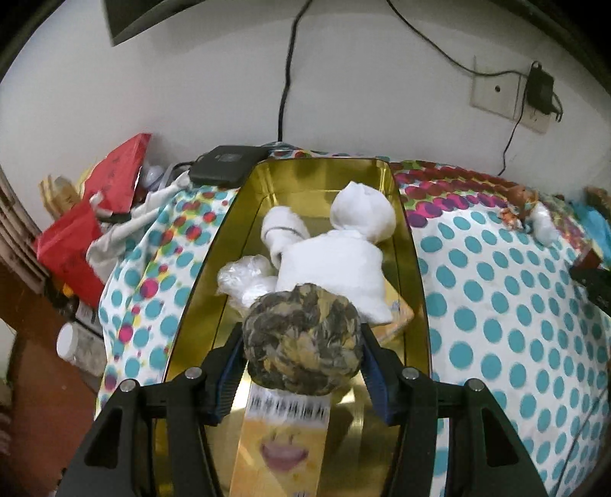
Of the yellow printed packet at (285,444) and the gold tin at (411,245), the more remote from the camera is the gold tin.
From the camera's viewpoint, the closer of the mottled brown-and-yellow ball at (303,344) and the round white wrapped ball at (363,212) is the mottled brown-and-yellow ball.
Measured from the camera, the black box at (225,166) is 33 centimetres away.
From where the picture was taken, pixel (316,466) is about 9 centimetres away.
Pixel (117,288) appears at a camera distance of 24 centimetres.
The depth of pixel (150,254) is 27 centimetres.
In this image, the depth of pixel (293,196) is roughly 28 centimetres.
In this image, the depth of pixel (209,84) is roughly 29 centimetres.
